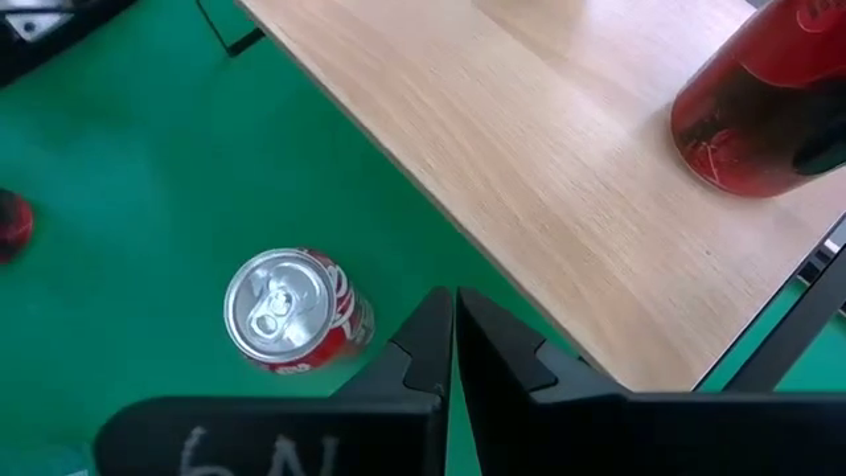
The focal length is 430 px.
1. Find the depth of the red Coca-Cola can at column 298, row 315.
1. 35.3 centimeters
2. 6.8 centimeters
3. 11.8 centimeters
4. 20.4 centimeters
4. 20.4 centimeters
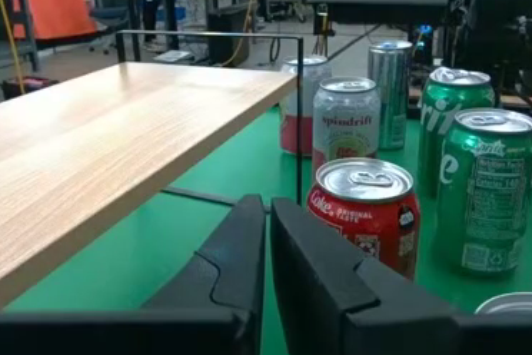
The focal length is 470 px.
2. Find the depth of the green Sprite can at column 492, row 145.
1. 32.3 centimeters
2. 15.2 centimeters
1. 32.3 centimeters
